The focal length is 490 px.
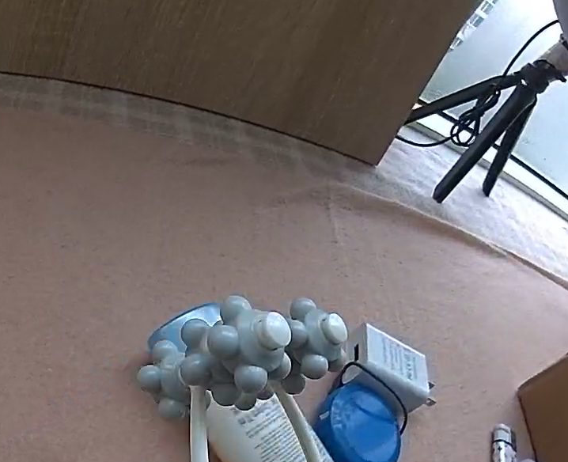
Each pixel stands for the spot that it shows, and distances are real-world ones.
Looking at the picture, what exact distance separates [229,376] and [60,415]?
104 millimetres

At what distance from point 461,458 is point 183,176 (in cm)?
25.1

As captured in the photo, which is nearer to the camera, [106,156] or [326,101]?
[106,156]

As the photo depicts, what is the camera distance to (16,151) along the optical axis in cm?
25.8

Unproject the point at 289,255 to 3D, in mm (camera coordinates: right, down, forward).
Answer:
(4, 15, 306)

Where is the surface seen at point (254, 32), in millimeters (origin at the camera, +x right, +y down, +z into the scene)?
(-17, -152, 350)

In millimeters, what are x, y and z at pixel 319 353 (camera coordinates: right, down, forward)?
(9, 31, 121)

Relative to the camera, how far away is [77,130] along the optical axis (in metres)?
0.29

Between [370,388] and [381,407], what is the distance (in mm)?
12

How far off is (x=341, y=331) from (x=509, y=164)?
0.68 meters

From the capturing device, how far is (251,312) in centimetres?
11.6

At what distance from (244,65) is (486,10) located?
0.34m

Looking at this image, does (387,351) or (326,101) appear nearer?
(387,351)

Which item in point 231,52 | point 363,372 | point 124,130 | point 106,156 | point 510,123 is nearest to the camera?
point 363,372

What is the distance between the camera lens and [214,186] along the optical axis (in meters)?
0.32

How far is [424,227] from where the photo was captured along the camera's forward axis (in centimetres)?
42.4

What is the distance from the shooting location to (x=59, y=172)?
0.26m

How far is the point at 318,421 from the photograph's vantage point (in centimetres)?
22.5

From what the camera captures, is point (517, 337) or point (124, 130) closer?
point (124, 130)

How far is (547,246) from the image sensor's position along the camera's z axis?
62.2 centimetres

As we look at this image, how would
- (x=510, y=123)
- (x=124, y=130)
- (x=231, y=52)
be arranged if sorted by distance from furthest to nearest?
(x=510, y=123) → (x=231, y=52) → (x=124, y=130)

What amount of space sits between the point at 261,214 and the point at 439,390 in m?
0.16

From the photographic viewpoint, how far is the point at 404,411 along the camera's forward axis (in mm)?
240
